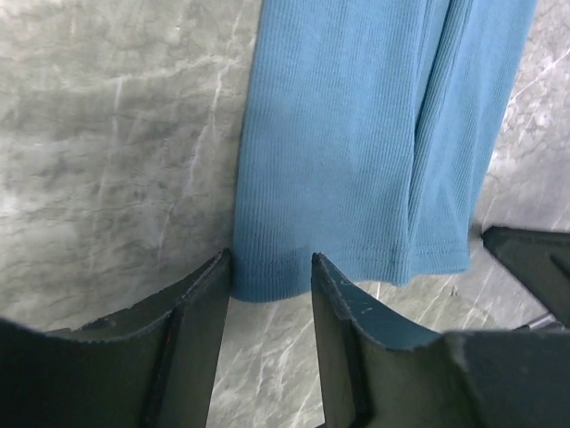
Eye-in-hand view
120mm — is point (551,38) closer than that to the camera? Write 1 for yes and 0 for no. 0
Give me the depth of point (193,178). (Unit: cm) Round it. 13cm
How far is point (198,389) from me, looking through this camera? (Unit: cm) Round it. 10cm
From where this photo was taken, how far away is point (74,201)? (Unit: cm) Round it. 11cm
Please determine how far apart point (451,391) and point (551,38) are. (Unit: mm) 314mm
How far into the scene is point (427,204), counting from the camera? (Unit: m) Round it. 0.21m
